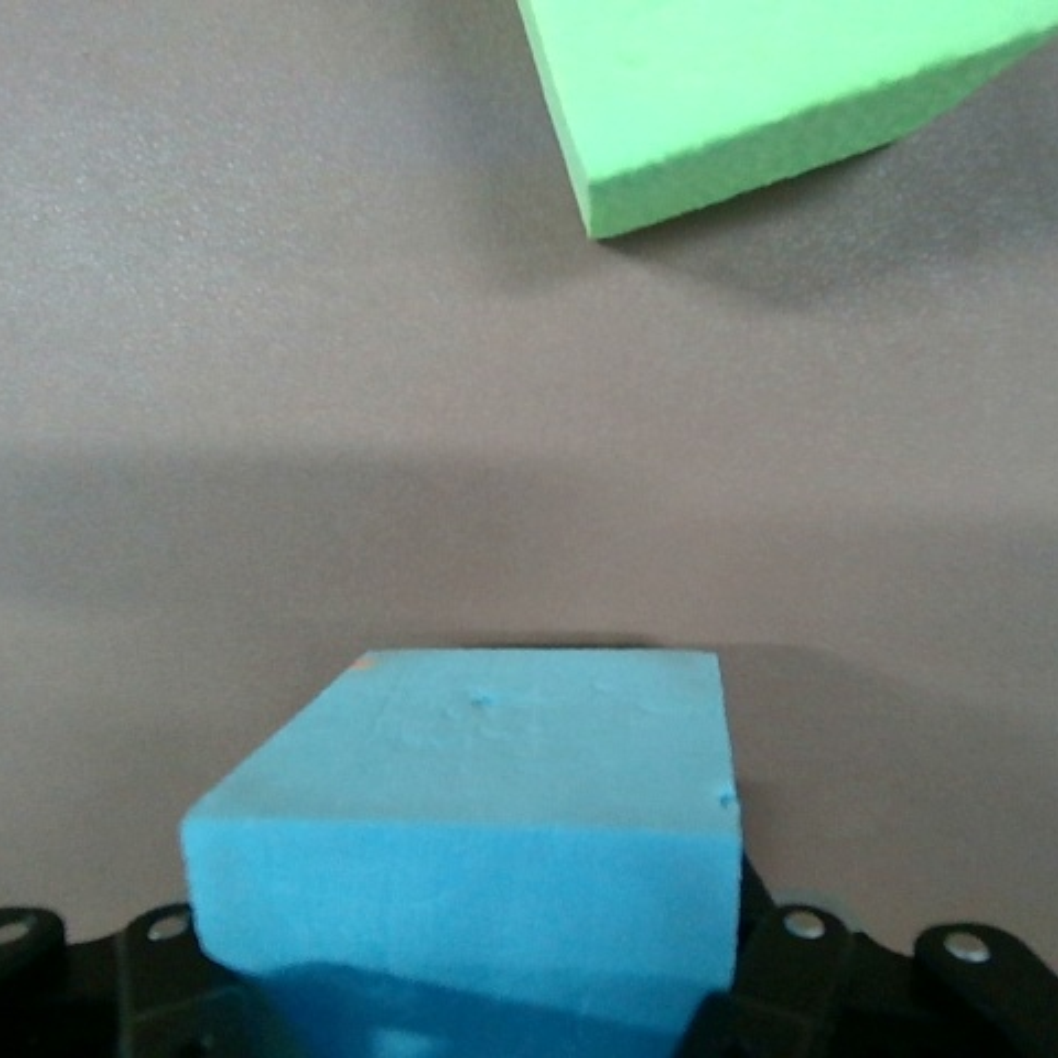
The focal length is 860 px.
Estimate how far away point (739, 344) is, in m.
0.160
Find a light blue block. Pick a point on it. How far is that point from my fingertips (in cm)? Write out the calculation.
Where the fingertips would meet: pixel (530, 861), depth ~ 16.4 cm
Light blue block: pixel (472, 858), depth ~ 9.0 cm
Forward = object depth - fingertip depth = 9.0 - 16.4 = -7.4 cm
Right of the fingertips ~ -0.1 cm
Down from the fingertips ~ -2.8 cm
Distance = sqrt(forward**2 + right**2 + down**2) = sqrt((-7.4)**2 + (-0.1)**2 + (-2.8)**2) = 7.9 cm
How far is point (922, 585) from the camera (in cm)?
16.6
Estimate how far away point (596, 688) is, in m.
0.130
